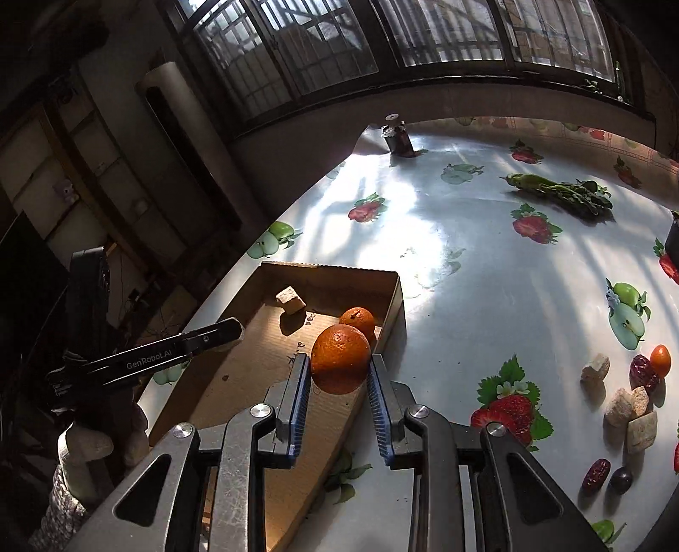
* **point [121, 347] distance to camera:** 127.2 centimetres
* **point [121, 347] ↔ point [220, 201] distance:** 125.8 centimetres
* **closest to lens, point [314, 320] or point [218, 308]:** point [314, 320]
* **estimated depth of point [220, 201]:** 168.9 centimetres
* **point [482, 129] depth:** 43.3 centimetres
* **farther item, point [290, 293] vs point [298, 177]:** point [298, 177]
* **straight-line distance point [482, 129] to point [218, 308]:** 64.6 centimetres
